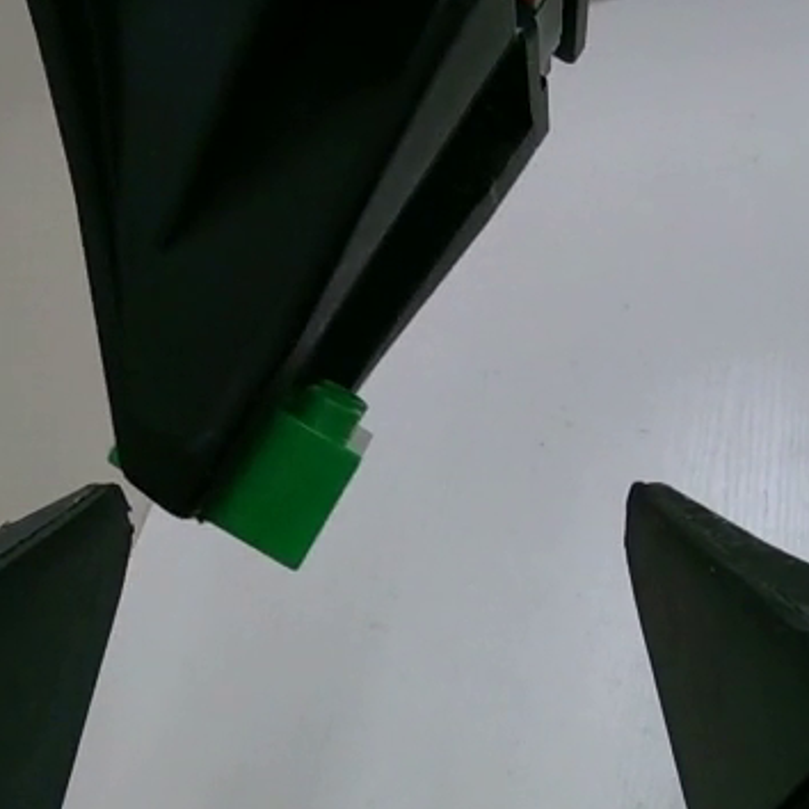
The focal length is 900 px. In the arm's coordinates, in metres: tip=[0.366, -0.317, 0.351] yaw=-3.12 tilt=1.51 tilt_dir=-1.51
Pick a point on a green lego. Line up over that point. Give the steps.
Green lego: pixel (293, 478)
Going straight down, the gripper lands at: (369, 502)
Offset right in the image ≈ 0.003 m
Offset up in the image ≈ -0.010 m, after correcting for the viewing angle (in raw pixels, the point is above the landing spot)
Image right, in the arm's axes = (cos(yaw), sin(yaw)) = (cos(-3.12), sin(-3.12)) = (-1.000, -0.022)
Image up, in the arm's axes = (-sin(yaw), cos(yaw)) = (0.022, -1.000)
Move = offset right × image right + offset up × image up = 0.003 × (-1.000, -0.022) + (-0.010) × (0.022, -1.000) = (-0.003, 0.010) m
Goal = tip + move = (0.366, -0.317) + (-0.003, 0.010) = (0.363, -0.307) m
Length of the move = √((-0.003)² + 0.010²) = 0.010 m
Lined up before the move (within 0.02 m)? 0.010 < 0.02, so yes
